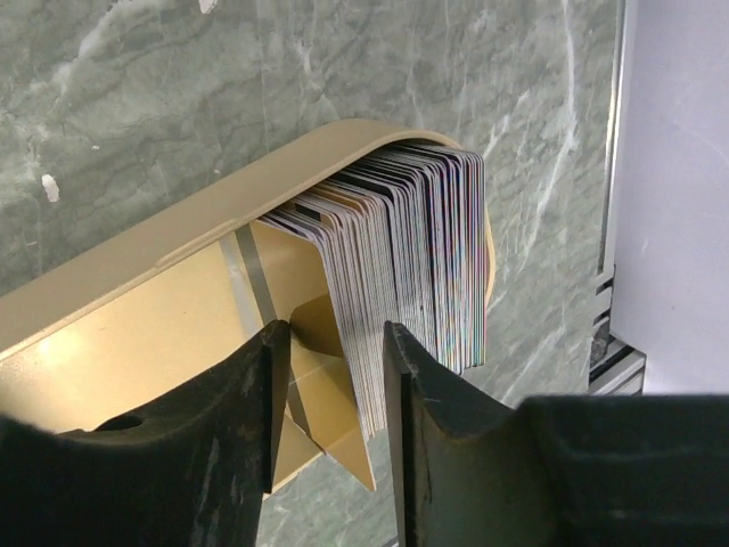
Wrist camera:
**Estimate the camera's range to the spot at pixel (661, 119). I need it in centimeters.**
30.7 centimeters.

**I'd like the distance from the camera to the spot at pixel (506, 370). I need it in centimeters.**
31.5 centimeters.

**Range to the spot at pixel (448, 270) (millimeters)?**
165 millimeters.

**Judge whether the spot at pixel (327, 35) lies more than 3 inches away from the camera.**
Yes.

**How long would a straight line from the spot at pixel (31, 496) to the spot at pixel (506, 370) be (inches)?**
11.9 inches.

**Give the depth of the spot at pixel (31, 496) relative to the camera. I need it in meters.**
0.038 meters.

